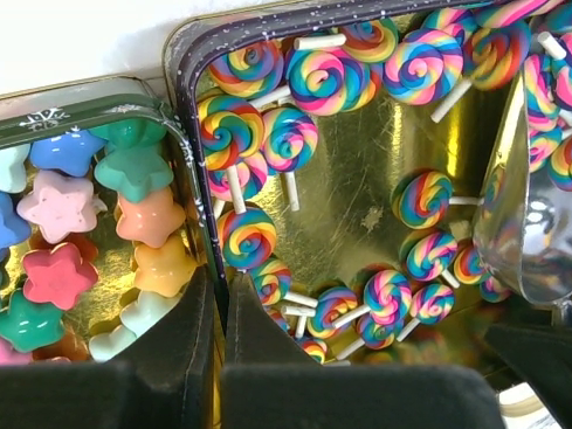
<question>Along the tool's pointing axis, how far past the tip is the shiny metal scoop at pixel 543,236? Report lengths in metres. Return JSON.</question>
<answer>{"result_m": 0.038}</answer>
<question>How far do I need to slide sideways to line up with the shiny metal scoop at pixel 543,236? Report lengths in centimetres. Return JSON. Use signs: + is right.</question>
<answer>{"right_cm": 13.0}</answer>
